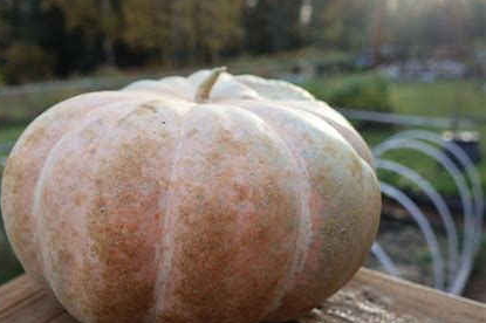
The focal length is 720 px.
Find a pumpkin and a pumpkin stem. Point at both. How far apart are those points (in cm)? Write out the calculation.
Pumpkin: pixel (191, 206), depth ~ 53.4 cm
Pumpkin stem: pixel (209, 86), depth ~ 66.7 cm
Offset across the image ~ 10.6 cm
Depth offset = 66.7 - 53.4 = 13.3 cm
Total distance = sqrt(offset across the image**2 + depth offset**2) = sqrt(10.6**2 + 13.3**2) = 17.0 cm
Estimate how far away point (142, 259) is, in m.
0.55
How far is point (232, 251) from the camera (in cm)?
53.7
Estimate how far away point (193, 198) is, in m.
0.53
